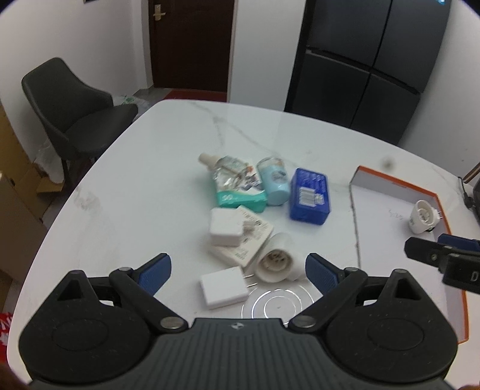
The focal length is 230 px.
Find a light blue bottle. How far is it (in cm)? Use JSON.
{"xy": [274, 183], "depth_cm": 33.2}
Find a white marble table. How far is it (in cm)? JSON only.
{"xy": [156, 186], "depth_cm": 36.1}
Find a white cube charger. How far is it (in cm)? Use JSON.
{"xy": [225, 231], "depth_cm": 25.9}
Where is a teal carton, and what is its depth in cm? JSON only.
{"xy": [240, 195], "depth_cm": 32.4}
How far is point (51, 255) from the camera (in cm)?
25.5
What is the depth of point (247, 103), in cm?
128.4
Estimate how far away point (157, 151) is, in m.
0.42
